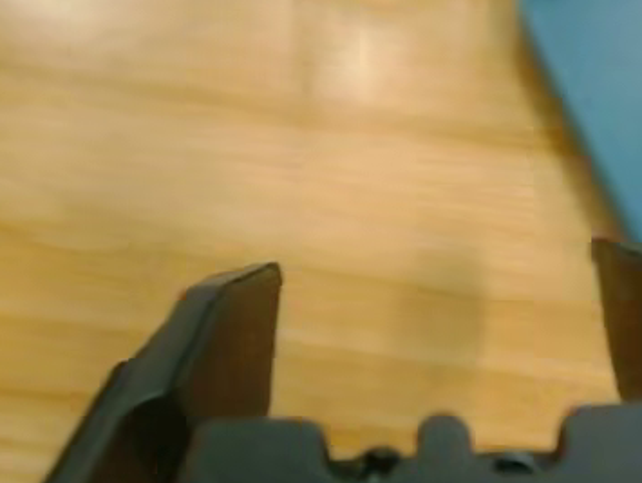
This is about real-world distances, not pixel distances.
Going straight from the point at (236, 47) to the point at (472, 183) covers 9 centimeters.
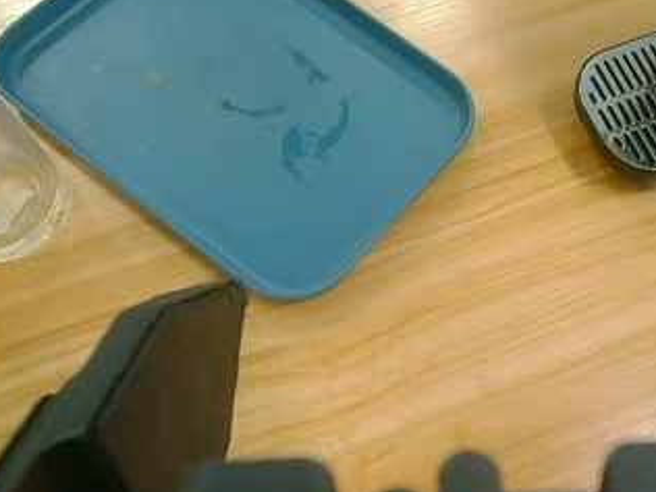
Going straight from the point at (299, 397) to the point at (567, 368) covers 14 centimeters.
